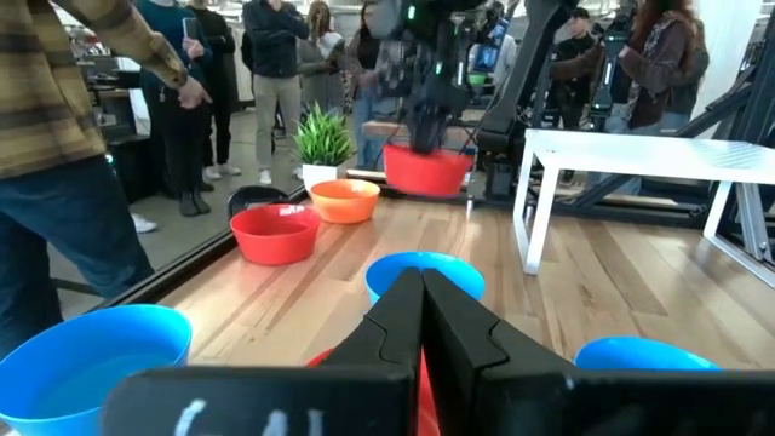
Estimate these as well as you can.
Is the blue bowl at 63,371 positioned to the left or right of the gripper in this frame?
Left
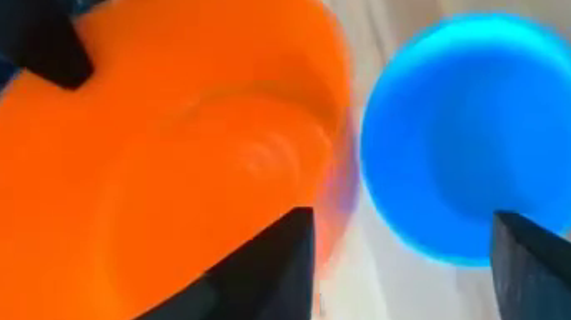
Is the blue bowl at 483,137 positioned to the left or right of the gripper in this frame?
Right
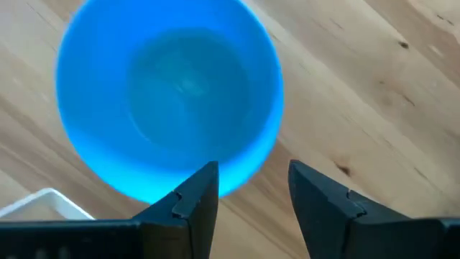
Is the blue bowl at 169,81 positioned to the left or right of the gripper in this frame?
Left
